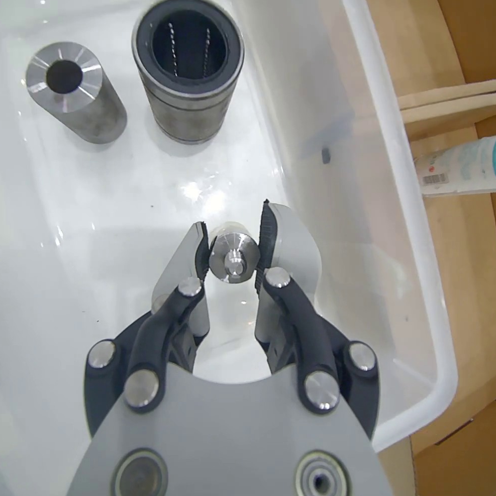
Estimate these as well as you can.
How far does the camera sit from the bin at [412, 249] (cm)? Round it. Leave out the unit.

10

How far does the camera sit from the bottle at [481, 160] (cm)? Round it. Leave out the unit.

15

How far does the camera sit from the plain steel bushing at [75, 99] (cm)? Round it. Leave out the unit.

12

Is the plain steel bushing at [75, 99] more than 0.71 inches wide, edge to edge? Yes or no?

Yes.

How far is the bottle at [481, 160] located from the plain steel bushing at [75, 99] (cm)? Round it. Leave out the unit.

25

